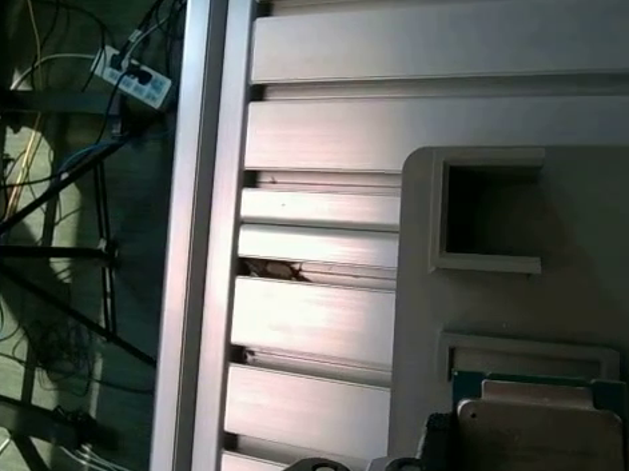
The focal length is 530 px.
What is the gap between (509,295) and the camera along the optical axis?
0.670 feet

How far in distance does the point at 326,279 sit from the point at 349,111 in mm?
77

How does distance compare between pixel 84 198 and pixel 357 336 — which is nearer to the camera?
pixel 357 336

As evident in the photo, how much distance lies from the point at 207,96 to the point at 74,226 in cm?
92.3

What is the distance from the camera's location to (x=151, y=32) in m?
1.08

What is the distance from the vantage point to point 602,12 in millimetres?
221

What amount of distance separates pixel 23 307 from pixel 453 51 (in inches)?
43.83

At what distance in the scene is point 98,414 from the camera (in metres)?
1.06

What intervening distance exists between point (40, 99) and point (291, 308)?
3.461 ft

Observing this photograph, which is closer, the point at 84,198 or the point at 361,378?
the point at 361,378

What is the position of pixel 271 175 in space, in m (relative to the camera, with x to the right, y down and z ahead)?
(-0.021, -0.029, 0.254)

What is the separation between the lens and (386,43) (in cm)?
23.5

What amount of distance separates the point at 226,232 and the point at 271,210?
2.5cm

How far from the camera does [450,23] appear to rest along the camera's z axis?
229 mm

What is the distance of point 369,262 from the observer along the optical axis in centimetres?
23.7

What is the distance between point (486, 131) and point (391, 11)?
0.225 ft

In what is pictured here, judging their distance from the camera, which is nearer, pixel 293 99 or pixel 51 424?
pixel 293 99

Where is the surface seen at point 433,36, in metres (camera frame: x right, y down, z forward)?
(0.051, -0.086, 0.230)

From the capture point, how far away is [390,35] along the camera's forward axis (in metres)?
0.23

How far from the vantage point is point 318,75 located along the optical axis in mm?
242

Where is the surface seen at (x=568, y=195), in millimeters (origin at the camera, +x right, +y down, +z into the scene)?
(96, -15, 206)
